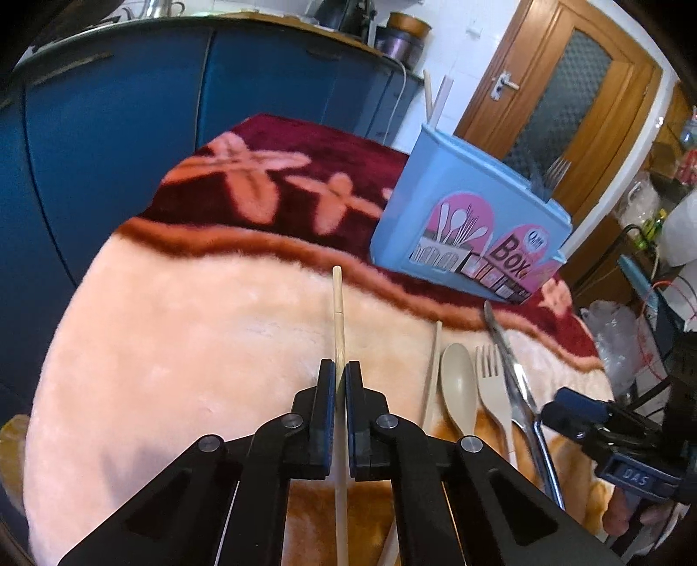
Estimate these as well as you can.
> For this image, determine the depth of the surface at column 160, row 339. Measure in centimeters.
Around 11.6 cm.
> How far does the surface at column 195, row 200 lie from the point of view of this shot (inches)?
Roughly 7.4 in.
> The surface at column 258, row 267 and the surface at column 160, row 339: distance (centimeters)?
Close to 7.5 cm.
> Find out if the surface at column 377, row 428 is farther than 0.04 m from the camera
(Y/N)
Y
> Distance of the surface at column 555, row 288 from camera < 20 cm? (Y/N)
N
